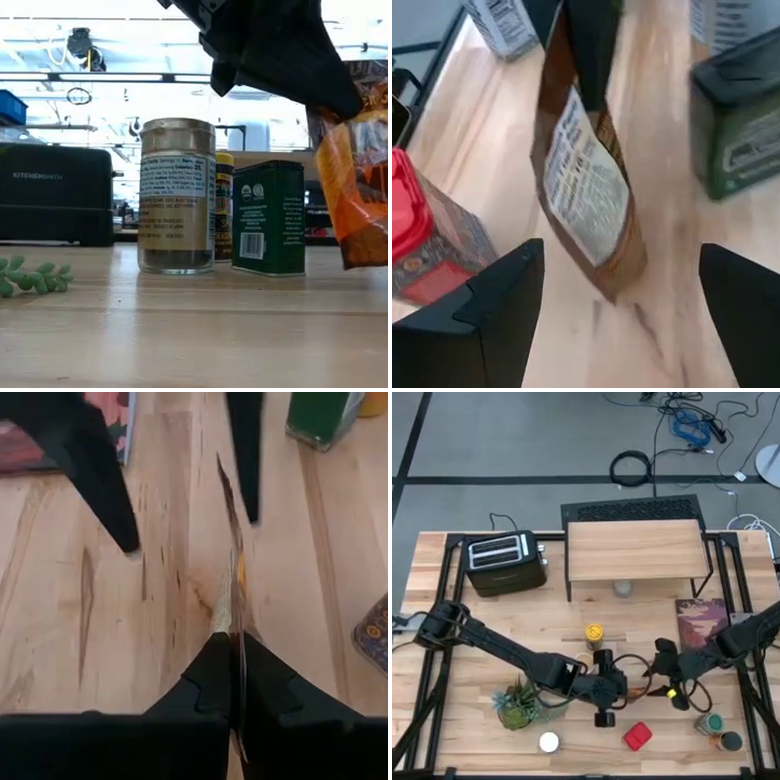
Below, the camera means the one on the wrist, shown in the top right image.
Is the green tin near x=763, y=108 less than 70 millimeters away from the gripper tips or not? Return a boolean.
False

